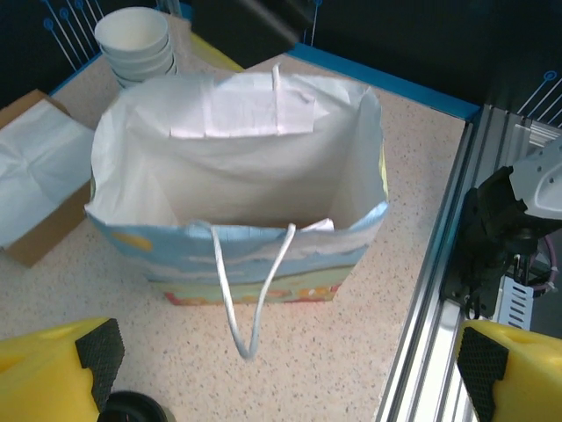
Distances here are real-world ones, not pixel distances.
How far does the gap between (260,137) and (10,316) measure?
0.400 meters

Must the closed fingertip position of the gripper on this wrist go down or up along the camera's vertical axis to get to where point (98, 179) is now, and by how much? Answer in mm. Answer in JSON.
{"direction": "up", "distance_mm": 56}

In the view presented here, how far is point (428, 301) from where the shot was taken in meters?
0.462

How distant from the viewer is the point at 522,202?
1.181ft

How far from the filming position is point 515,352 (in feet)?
0.229

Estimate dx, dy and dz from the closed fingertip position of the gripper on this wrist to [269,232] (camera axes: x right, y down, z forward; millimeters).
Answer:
(-9, -21, 118)

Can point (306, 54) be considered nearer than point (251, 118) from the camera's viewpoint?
No

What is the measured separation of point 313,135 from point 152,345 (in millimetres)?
320

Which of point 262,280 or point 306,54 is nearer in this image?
point 262,280

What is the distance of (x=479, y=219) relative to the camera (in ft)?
1.480

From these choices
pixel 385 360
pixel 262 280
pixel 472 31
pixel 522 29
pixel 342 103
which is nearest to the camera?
pixel 342 103

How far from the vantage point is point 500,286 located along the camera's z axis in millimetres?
473

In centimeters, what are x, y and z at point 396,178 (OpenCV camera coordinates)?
(19.0, -5.3, 56.0)

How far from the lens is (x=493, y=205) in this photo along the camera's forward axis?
0.398m

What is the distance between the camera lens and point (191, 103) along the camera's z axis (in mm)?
294

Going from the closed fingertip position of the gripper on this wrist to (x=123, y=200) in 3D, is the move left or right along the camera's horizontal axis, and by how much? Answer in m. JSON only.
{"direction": "left", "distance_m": 0.134}

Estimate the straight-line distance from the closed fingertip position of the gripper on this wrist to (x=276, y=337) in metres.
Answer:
0.362

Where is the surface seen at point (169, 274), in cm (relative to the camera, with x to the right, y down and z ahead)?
(-9.9, 5.7, 30.1)

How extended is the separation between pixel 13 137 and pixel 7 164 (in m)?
0.057

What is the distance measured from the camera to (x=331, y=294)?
0.427 m

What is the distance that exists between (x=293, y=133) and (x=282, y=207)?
14.1 centimetres

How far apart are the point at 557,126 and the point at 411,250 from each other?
401 millimetres

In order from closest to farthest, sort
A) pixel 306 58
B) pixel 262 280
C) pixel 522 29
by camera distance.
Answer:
pixel 262 280
pixel 522 29
pixel 306 58

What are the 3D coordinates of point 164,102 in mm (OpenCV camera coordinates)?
(-99, -92, 290)

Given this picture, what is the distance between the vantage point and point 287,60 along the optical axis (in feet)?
2.285

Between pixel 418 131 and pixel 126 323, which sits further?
pixel 418 131

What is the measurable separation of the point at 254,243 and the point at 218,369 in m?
0.260
